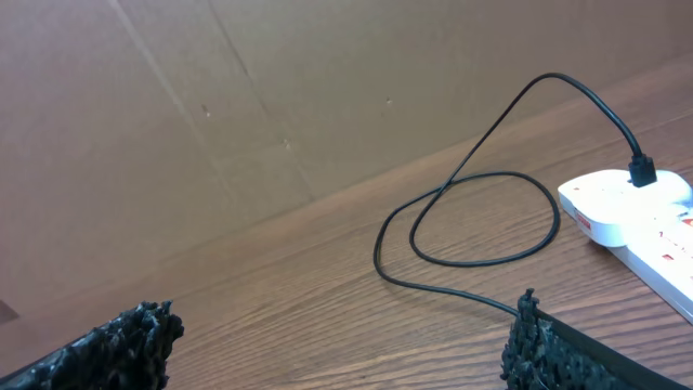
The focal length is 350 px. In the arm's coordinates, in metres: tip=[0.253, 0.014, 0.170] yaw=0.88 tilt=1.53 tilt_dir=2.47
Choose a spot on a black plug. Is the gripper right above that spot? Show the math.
Black plug: pixel (643, 171)
Where the gripper would land: below the picture
Gap right in the picture ≈ 0.187 m
Gap up in the picture ≈ 0.166 m
Picture right, in the arm's axes = (cos(yaw), sin(yaw)) = (cos(0.88), sin(0.88)) = (0.637, 0.771)
Picture up, in the arm's axes = (-sin(yaw), cos(yaw)) = (-0.771, 0.637)
Move = gap right × picture right + gap up × picture up = 0.187 × (0.637, 0.771) + 0.166 × (-0.771, 0.637) = (-0.009, 0.250) m
Target = tip + move = (0.253, 0.014) + (-0.009, 0.250) = (0.244, 0.264) m
Length of the move = √((-0.009)² + 0.250²) = 0.250 m
Lined up (within 0.02 m)? 0.250 ≥ 0.02, so no
